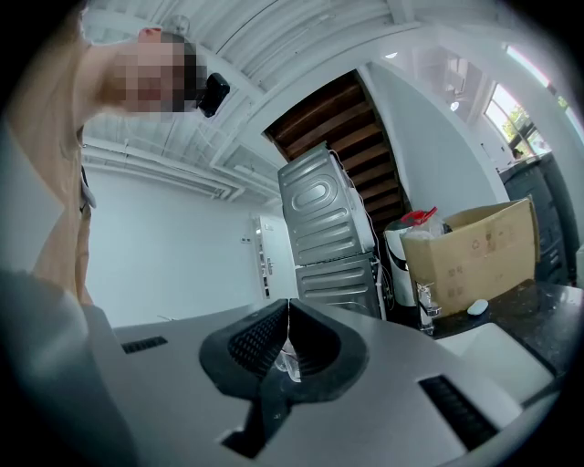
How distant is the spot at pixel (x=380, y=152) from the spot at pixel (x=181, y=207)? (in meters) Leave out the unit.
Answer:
2.89
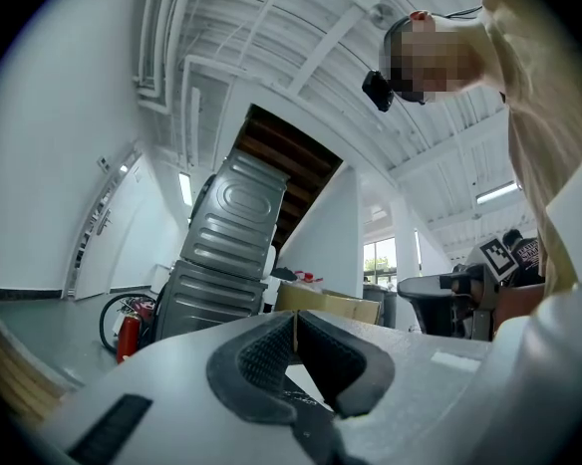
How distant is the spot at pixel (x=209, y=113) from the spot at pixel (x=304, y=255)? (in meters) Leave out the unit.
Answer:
2.27
